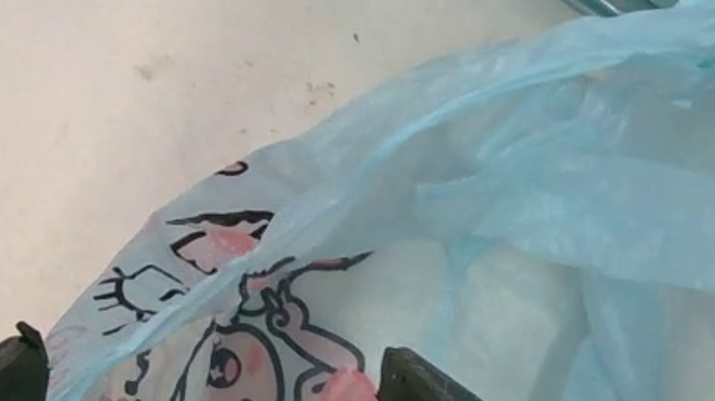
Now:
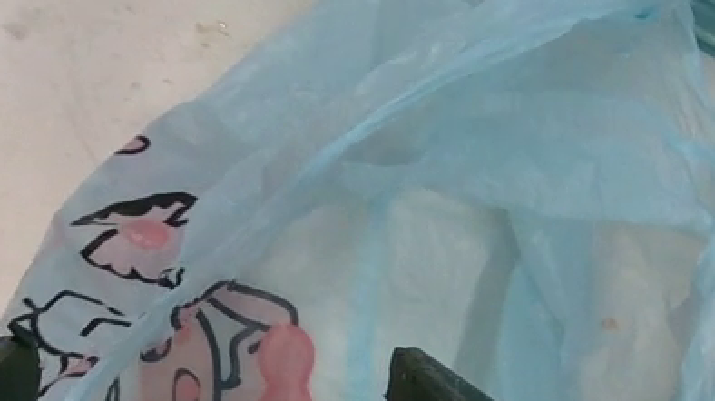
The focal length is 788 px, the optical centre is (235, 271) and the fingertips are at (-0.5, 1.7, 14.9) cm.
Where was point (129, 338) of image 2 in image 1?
[197, 303]
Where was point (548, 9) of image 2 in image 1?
[607, 42]
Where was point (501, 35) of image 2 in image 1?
[561, 56]
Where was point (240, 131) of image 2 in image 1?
[331, 171]
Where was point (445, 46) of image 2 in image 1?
[509, 60]
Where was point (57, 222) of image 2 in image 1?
[154, 218]
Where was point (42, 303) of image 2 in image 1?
[130, 272]
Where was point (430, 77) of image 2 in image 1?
[495, 84]
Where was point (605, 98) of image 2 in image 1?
[680, 171]
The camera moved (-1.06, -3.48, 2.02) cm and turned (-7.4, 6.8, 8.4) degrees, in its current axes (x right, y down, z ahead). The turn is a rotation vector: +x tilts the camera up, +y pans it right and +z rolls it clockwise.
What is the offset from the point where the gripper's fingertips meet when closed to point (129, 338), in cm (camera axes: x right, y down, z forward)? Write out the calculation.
Match in image 1: (197, 303)
Lens distortion: small
Corrected for the turn = (197, 303) rotated by (7.4, -6.8, -8.4) degrees = (100, 213)
Disparity in y = 213 - 338 = -125 px
Pixels from centre = 213 - 271 = -58 px
Depth = (focal length * move down - pixels from centre * move ahead) / disparity = (788 * (-3.48) - (-58) * 2.02) / (-125) = (-2742.24 - (-117.16)) / (-125) = -2625.08 / (-125) = 21.0 cm
Right of the camera = (x - centre x) * depth / focal length = (129 - 235) * 21.0 / 788 = -2.8 cm
Down from the camera = (y - centre y) * depth / focal length = (338 - 271) * 21.0 / 788 = 1.8 cm
From the fingertips = (right, down, depth) - fingertips = (-2.8, 1.8, 21.0) - (-0.5, 1.7, 14.9) = (-2.3, 0.1, 6.1) cm
If I closed now, would that point be between the fingertips? no
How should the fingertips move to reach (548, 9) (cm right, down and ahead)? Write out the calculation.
Match in image 1: (607, 42)
Lens distortion: small
Corrected for the turn = (607, 42) rotated by (7.4, -6.8, -8.4) degrees = (470, -106)
Disparity in y = -106 - 9 = -115 px
Pixels from centre = -106 - 271 = -377 px
Depth = (focal length * move down - pixels from centre * move ahead) / disparity = (788 * (-3.48) - (-377) * 2.02) / (-115) = (-2742.24 - (-761.54)) / (-115) = -1980.7 / (-115) = 17.2 cm
Right of the camera = (x - centre x) * depth / focal length = (548 - 235) * 17.2 / 788 = 6.8 cm
Down from the camera = (y - centre y) * depth / focal length = (9 - 271) * 17.2 / 788 = -5.7 cm
From the fingertips = (right, down, depth) - fingertips = (6.8, -5.7, 17.2) - (-0.5, 1.7, 14.9) = (7.3, -7.4, 2.3) cm
If I closed now, would that point be between the fingertips? no
